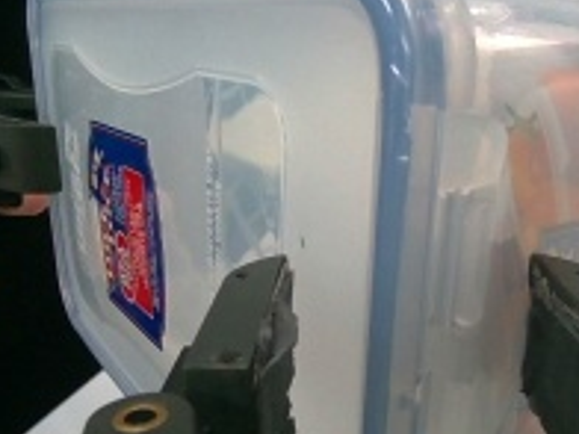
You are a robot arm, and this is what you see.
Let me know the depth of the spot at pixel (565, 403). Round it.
Its depth is about 8 centimeters.
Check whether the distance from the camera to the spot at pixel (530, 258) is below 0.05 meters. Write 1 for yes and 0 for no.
0
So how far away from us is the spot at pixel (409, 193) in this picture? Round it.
It's about 8 centimeters away.
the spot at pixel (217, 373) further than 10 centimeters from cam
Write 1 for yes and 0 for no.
0
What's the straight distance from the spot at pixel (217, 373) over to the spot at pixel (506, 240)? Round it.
Best guess: 5 centimeters.
